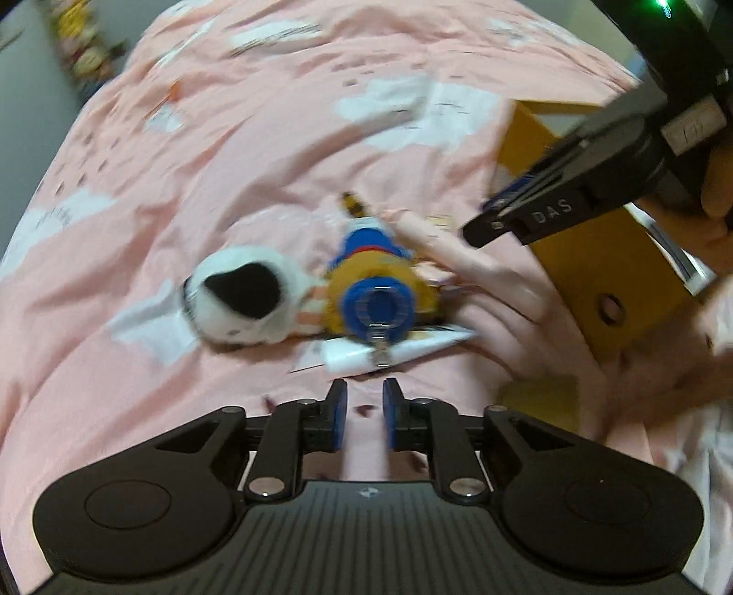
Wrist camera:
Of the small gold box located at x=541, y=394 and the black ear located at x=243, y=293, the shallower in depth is the black ear.
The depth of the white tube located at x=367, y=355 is 22.6 cm.
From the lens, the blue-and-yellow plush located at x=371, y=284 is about 21.6 cm away.
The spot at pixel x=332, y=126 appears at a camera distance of 35.0 cm.
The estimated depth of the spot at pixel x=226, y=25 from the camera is 45.3 cm.
